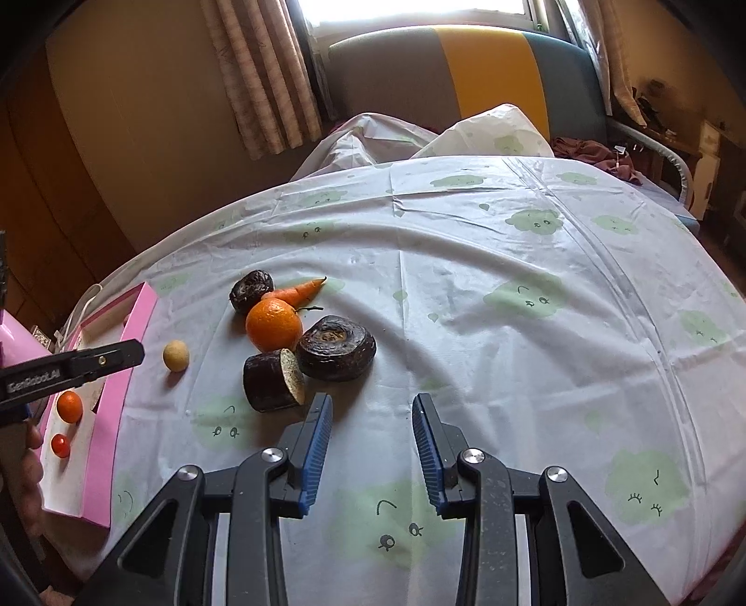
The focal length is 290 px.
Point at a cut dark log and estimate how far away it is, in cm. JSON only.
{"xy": [274, 380], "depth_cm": 14.9}
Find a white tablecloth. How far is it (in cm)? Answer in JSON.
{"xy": [513, 299], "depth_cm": 18.7}
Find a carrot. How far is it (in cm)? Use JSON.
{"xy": [299, 290], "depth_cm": 22.8}
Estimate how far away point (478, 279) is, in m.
0.21
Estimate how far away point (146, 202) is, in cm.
111.2
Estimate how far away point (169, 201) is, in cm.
113.5
